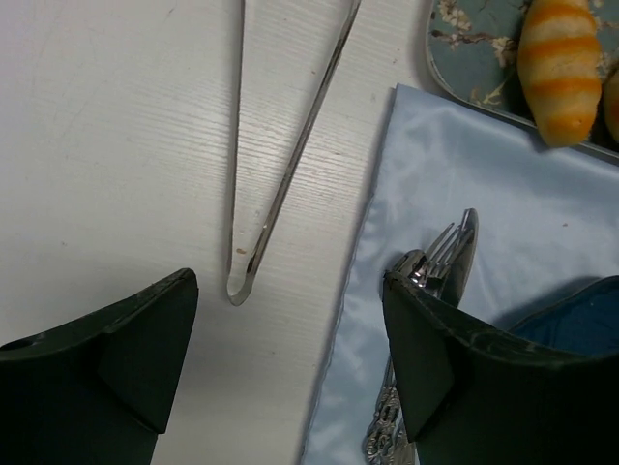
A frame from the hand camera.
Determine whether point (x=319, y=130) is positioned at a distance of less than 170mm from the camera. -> Nope
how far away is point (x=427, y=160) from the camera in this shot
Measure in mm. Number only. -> 292
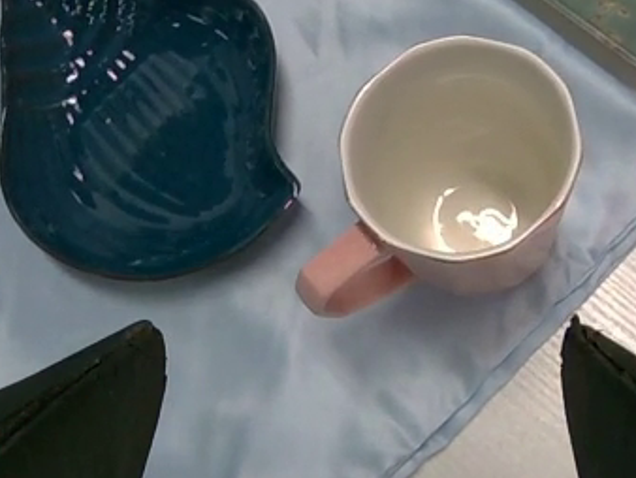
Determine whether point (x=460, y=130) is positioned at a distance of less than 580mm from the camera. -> Yep
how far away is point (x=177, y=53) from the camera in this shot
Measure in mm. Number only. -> 396
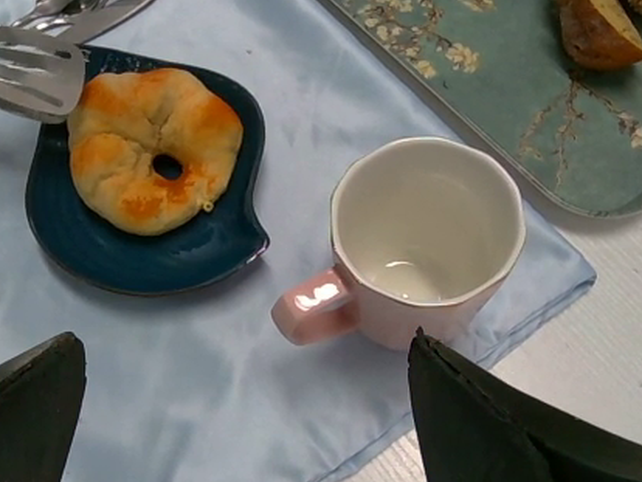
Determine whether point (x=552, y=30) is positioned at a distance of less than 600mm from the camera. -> Yep
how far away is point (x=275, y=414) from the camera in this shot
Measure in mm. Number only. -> 337
